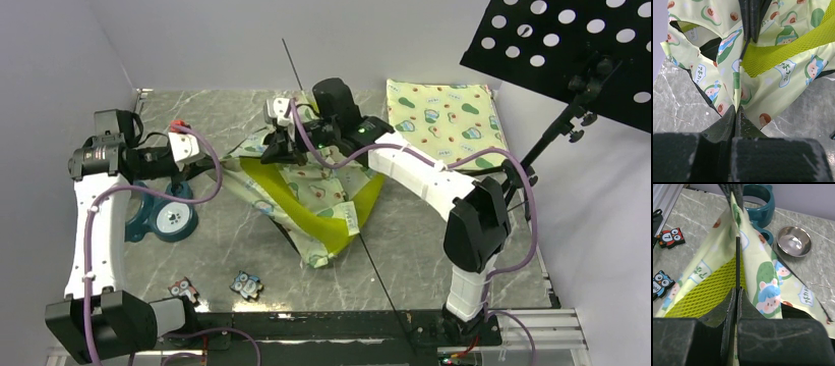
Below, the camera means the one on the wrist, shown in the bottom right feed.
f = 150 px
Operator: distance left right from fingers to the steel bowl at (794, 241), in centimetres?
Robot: Right: 17.5 cm.
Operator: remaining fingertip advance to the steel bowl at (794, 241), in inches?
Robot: Around 12.9 in.
